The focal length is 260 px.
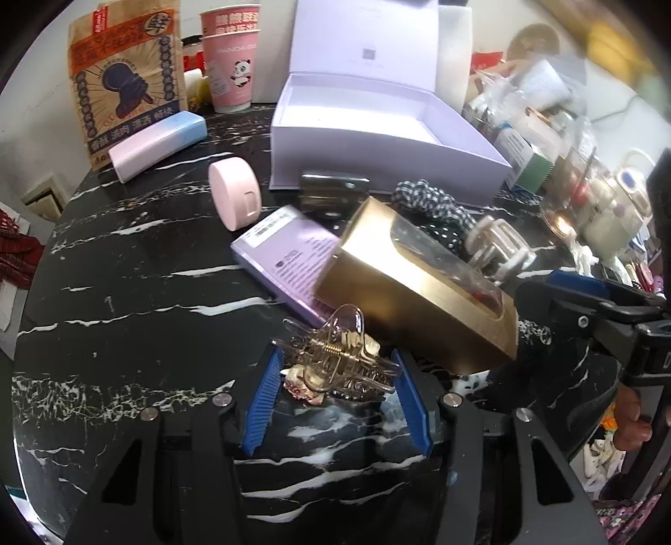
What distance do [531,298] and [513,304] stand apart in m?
0.020

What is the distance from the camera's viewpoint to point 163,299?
0.140m

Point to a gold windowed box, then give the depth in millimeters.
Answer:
(415, 289), 95 millimeters

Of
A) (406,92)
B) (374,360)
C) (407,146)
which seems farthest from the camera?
(406,92)

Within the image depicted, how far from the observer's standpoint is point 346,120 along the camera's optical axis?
0.300 m

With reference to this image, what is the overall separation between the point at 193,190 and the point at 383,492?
26.5 centimetres

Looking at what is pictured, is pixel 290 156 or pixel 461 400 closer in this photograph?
pixel 461 400

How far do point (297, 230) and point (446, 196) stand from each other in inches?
4.84

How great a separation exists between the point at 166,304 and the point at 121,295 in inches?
1.71

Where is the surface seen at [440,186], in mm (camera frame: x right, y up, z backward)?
(99, 91, -214)

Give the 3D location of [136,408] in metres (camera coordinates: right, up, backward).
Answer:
(-0.112, -0.071, -0.101)

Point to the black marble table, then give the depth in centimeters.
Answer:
[126, 294], 13.7 centimeters

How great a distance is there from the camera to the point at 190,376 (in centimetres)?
11.8

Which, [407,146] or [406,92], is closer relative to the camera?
[407,146]

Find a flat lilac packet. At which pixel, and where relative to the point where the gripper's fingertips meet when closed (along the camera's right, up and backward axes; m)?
[285,256], offset (-0.028, 0.051, -0.018)

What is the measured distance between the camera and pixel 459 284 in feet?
0.342

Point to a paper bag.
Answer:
[126,84]

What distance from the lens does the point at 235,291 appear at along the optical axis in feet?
0.494

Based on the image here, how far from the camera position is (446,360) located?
0.122 meters

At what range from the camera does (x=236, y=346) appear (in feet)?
0.434

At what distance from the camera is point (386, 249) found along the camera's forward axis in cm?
9.8

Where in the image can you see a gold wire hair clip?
[336, 356]
